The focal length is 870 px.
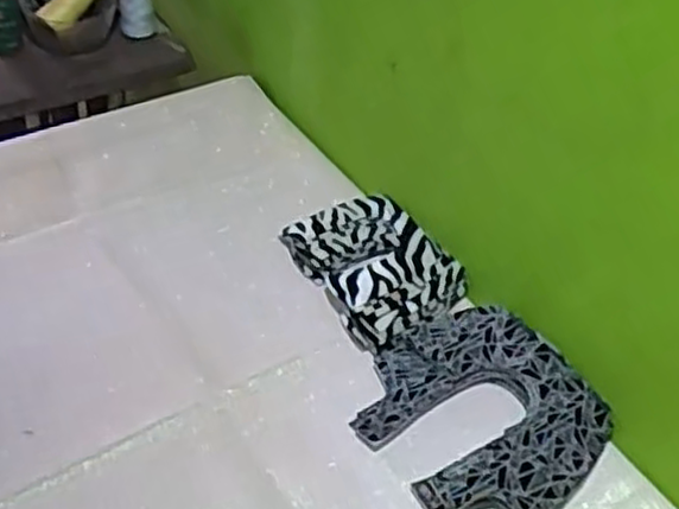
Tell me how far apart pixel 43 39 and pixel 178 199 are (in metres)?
0.377

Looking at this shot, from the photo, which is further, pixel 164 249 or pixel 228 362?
pixel 164 249

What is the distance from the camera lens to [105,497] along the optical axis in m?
0.698

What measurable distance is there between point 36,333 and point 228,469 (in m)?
0.238

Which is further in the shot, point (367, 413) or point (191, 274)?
point (191, 274)

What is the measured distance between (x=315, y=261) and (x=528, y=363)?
23.6 centimetres

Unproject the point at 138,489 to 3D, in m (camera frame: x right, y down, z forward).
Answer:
(-0.163, 0.190, 0.707)

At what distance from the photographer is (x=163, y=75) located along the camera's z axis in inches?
46.34

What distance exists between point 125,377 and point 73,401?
5.1 cm

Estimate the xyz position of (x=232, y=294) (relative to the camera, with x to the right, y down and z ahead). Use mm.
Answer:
(-107, 40, 867)

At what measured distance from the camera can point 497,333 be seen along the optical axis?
81.7cm

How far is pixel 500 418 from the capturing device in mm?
764

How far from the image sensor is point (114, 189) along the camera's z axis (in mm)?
947

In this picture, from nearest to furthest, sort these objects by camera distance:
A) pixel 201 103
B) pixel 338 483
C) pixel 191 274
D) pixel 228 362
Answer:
pixel 338 483 → pixel 228 362 → pixel 191 274 → pixel 201 103

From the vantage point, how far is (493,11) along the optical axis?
0.762 m

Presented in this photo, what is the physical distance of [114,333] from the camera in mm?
829

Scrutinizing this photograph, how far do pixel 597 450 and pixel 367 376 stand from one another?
206 mm

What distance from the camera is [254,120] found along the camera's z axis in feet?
3.505

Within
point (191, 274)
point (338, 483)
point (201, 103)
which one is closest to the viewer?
point (338, 483)

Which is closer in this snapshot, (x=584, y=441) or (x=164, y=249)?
(x=584, y=441)

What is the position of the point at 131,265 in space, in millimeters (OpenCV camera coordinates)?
(-215, 11, 893)

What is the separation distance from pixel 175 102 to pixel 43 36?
230mm

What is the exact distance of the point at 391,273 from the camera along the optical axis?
871 millimetres
